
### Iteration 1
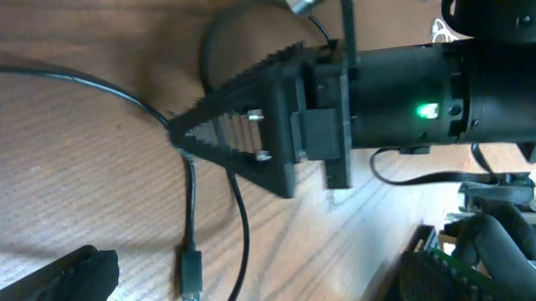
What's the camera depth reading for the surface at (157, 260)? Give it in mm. 217 millimetres

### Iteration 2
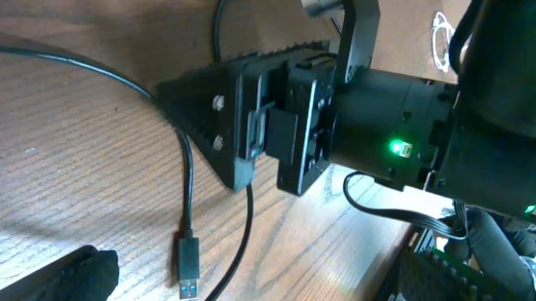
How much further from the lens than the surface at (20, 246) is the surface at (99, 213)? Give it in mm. 29 millimetres
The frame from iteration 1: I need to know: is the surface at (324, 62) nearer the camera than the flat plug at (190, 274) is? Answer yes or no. Yes
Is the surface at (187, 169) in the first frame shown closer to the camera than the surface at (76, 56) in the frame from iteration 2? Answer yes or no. No
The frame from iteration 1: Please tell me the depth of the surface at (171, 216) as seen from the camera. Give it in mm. 227 millimetres
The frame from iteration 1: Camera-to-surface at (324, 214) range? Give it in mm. 360 millimetres
